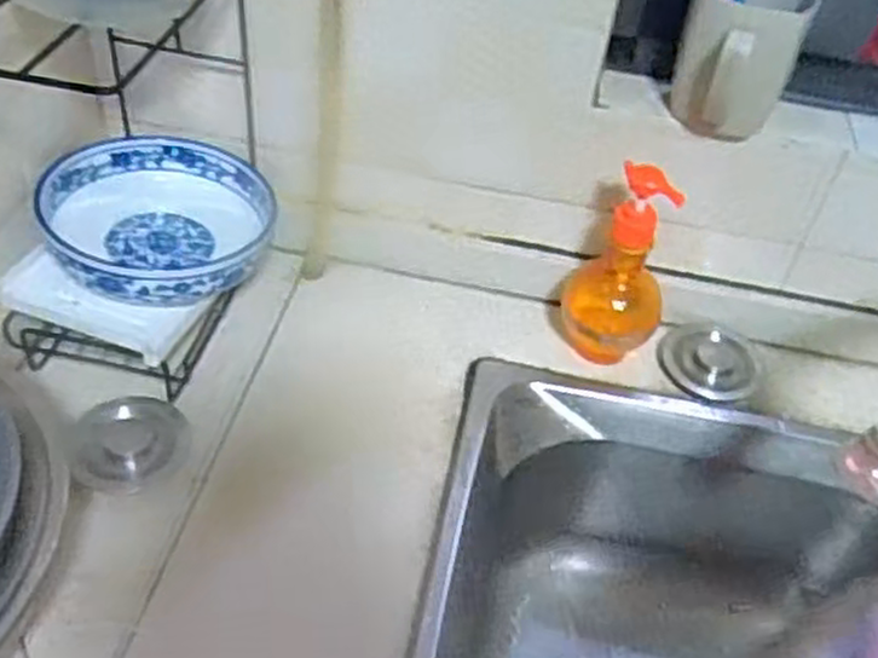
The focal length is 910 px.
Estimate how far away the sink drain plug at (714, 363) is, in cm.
75.2
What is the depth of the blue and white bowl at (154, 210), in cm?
71.1
